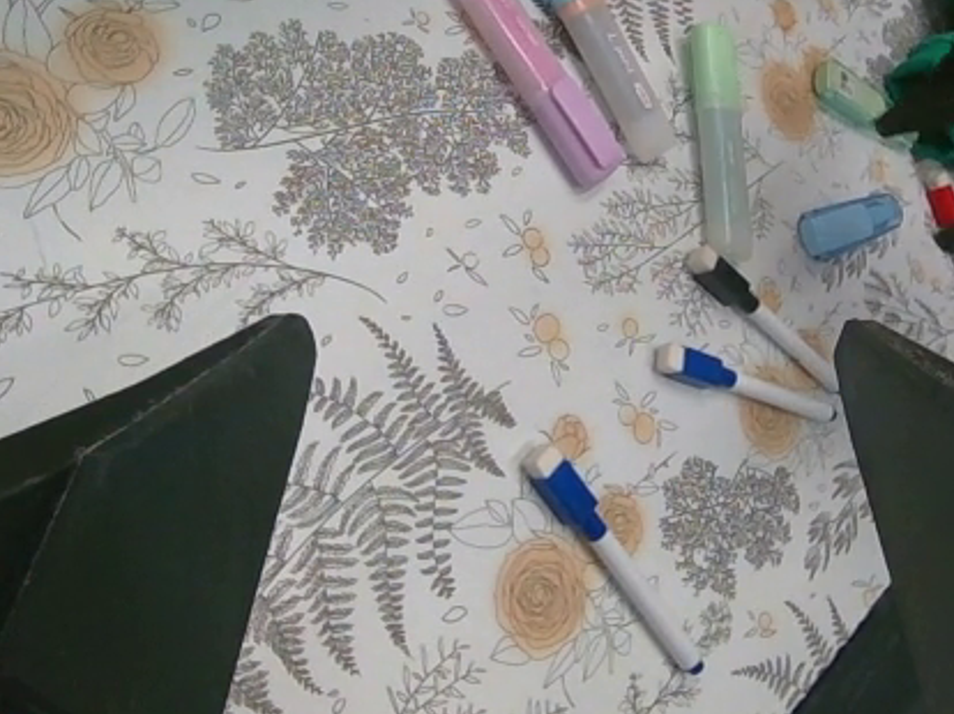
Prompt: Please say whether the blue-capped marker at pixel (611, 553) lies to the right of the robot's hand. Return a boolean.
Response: True

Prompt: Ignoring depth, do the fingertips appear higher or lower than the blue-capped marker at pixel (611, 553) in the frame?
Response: The fingertips are higher in the frame.

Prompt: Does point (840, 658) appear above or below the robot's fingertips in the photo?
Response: Point (840, 658) appears below the robot's fingertips in the photo.

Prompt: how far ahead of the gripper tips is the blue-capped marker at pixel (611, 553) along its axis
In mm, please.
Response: 41 mm in the pointing direction.

